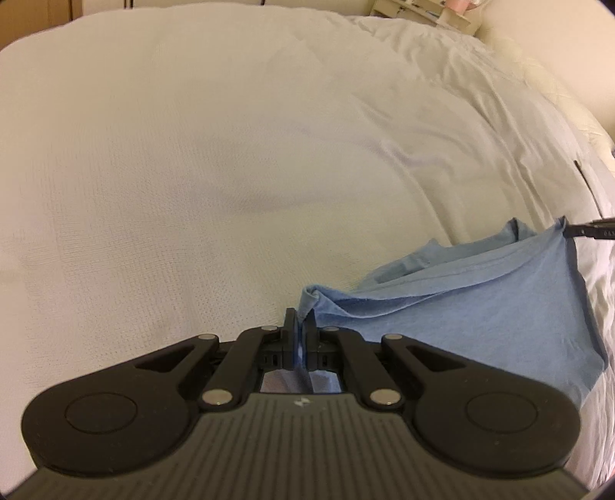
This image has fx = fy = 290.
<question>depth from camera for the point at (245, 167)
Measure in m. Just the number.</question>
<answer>0.282</answer>
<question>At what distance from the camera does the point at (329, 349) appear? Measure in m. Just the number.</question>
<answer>0.099</answer>
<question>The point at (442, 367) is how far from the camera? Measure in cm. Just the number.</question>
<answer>7.4</answer>
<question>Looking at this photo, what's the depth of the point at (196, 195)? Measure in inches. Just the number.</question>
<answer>9.8</answer>
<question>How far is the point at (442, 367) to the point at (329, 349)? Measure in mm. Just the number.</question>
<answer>41</answer>
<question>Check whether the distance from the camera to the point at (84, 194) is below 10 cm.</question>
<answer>No.</answer>
